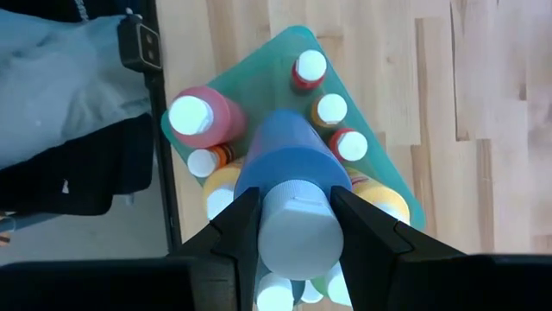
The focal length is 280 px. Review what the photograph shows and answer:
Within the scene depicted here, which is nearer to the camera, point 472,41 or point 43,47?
point 472,41

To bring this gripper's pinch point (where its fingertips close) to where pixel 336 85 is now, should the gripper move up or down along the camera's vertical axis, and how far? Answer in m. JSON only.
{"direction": "up", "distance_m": 0.088}

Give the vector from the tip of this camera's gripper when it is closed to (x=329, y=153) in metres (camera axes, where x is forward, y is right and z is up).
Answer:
(0.004, 0.011, 0.018)

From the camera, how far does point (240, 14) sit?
349 mm

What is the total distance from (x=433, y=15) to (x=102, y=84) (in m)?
0.497

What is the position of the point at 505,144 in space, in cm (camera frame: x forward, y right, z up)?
(34.8, 29.0, 1.0)

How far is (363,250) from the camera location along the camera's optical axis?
0.076 m

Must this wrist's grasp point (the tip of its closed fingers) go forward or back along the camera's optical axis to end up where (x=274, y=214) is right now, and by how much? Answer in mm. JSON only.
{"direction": "back", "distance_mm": 22}

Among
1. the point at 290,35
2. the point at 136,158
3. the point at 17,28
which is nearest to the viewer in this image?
the point at 290,35

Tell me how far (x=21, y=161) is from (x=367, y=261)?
73.6 cm

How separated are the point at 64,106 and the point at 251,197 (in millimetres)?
509

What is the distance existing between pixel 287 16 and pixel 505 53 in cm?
27.1

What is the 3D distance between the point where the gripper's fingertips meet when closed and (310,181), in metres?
0.008

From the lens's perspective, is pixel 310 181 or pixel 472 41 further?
pixel 472 41

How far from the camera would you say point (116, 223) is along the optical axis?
48.80 inches

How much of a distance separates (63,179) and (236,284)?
723 millimetres

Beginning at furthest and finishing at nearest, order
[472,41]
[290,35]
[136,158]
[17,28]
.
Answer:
[136,158] → [17,28] → [472,41] → [290,35]

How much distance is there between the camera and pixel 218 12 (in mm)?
350

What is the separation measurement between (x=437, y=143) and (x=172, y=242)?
0.369 m

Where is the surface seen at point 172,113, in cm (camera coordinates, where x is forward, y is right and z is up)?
(19.5, -7.1, 2.7)

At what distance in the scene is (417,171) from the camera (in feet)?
1.163

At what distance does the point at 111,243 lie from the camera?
49.23 inches

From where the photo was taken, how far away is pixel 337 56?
0.348 meters

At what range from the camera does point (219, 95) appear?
0.223 metres

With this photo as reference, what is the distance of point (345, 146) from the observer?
0.257 m

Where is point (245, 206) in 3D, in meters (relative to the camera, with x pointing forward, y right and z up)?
(0.086, -0.009, -0.016)

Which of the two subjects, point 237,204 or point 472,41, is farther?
point 472,41
